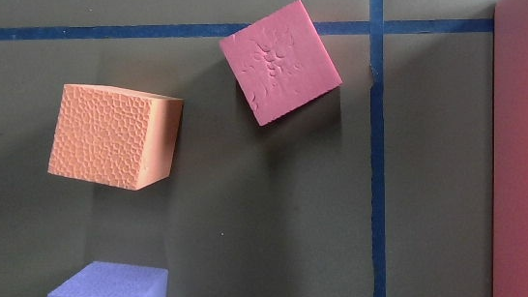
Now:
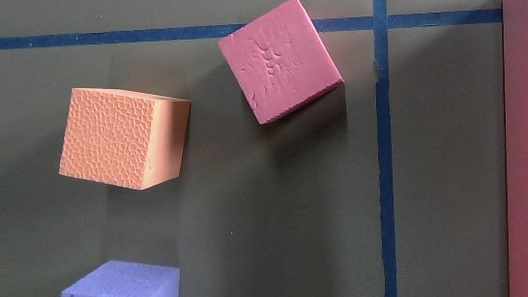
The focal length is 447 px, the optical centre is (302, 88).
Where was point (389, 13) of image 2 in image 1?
[385, 18]
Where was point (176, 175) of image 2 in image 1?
[167, 175]
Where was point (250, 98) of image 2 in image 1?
[251, 99]
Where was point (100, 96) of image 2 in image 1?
[94, 93]
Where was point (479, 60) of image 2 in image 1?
[470, 67]
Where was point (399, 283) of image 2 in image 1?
[388, 284]
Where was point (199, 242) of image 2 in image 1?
[189, 242]
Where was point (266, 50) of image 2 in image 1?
[268, 52]
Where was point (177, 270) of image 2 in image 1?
[165, 271]
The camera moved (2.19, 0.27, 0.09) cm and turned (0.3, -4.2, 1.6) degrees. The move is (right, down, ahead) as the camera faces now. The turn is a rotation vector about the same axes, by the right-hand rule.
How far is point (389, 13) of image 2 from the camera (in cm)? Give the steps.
In image 1: (385, 18)
Lens distortion: small
Without the rotation = (385, 18) rotated by (-0.3, 4.2, -1.6) degrees = (417, 16)
Shift in x = 417 − 389 = 28 px
Pixels from centre = 417 − 302 = 115 px
Depth = (focal length × move right − pixels from centre × move ahead) / shift = (447 × 2.19 − 115 × 0.09) / 28 = (978.93 − 10.35) / 28 = 968.58 / 28 = 34.6 cm
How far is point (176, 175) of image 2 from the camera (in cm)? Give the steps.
In image 1: (167, 175)
Lens distortion: small
Without the rotation = (167, 175) rotated by (-0.3, 4.2, -1.6) degrees = (204, 179)
Shift in x = 204 − 176 = 28 px
Pixels from centre = 204 − 302 = -98 px
Depth = (focal length × move right − pixels from centre × move ahead) / shift = (447 × 2.19 − (-98) × 0.09) / 28 = (978.93 − (-8.82)) / 28 = 987.75 / 28 = 35.3 cm
